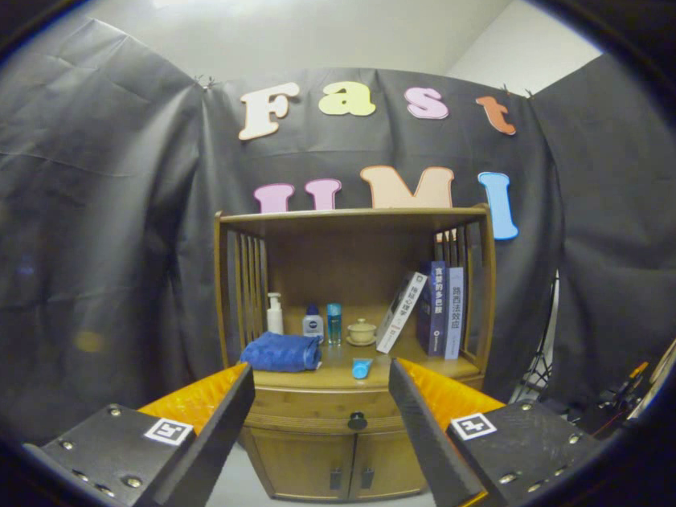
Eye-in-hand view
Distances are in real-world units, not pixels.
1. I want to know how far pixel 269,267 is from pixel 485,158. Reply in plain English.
Close to 99.5 cm.
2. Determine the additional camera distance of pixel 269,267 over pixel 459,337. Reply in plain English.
Pixel 269,267 is farther by 28.7 cm.
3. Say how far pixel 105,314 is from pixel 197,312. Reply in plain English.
Roughly 37.5 cm.
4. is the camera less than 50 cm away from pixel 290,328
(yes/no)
no
